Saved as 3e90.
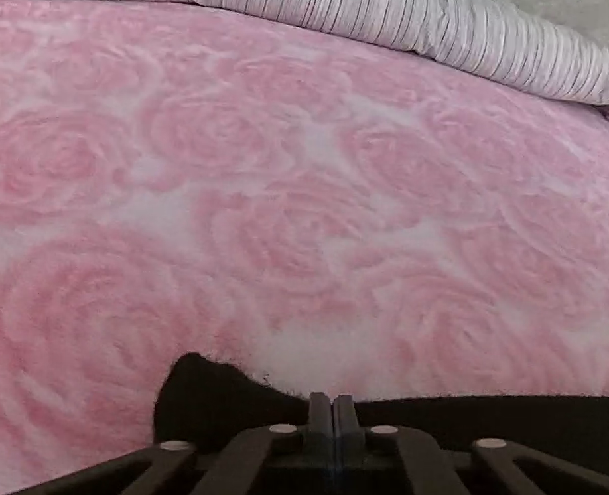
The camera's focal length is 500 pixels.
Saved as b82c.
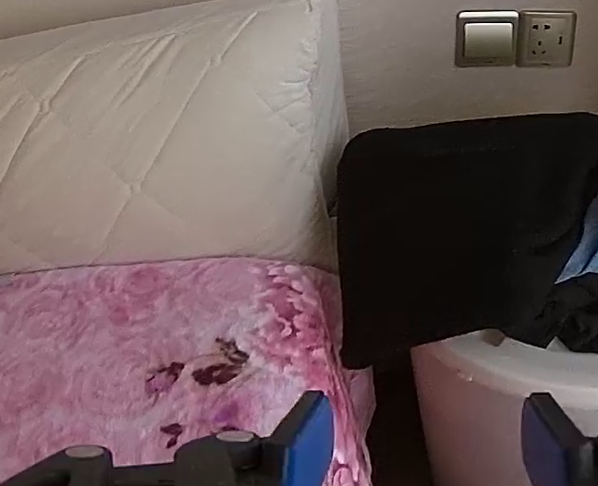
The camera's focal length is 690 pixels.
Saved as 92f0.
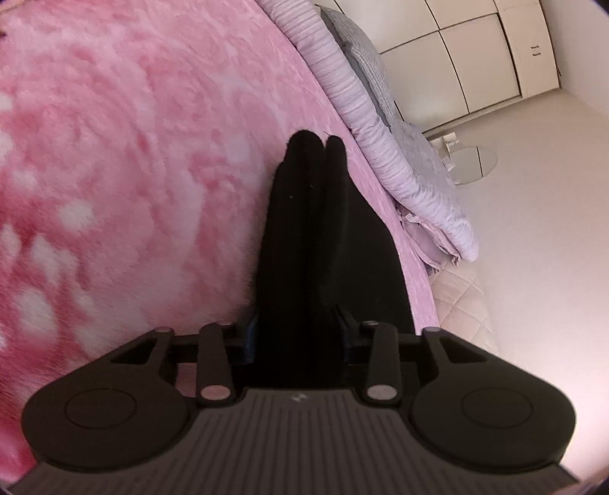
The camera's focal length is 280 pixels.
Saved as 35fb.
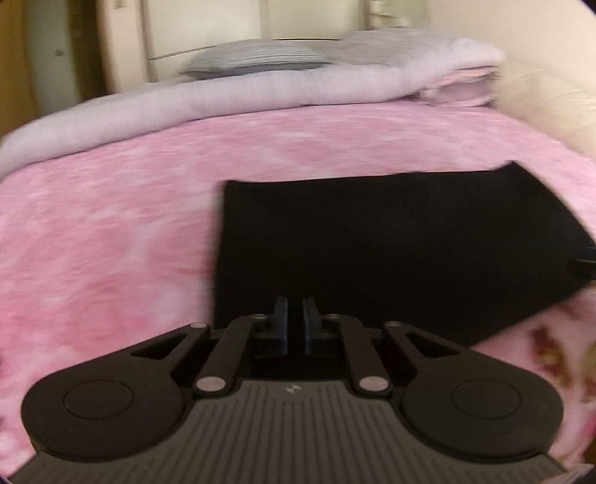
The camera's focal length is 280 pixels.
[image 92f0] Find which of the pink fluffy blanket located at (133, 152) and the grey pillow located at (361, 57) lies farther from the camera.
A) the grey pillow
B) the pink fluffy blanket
A) the grey pillow
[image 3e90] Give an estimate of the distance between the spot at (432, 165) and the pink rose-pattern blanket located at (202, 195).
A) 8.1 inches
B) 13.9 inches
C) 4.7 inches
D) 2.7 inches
A) 8.1 inches
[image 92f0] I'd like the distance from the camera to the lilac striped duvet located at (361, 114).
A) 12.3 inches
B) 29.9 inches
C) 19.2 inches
B) 29.9 inches
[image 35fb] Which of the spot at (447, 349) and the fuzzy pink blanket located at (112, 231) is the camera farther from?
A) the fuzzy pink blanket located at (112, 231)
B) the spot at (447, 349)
A) the fuzzy pink blanket located at (112, 231)
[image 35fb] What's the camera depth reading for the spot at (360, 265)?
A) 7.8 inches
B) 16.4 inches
A) 7.8 inches
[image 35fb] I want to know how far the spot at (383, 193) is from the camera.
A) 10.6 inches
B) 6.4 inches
A) 10.6 inches
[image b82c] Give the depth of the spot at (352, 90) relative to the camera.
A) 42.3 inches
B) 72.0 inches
A) 42.3 inches
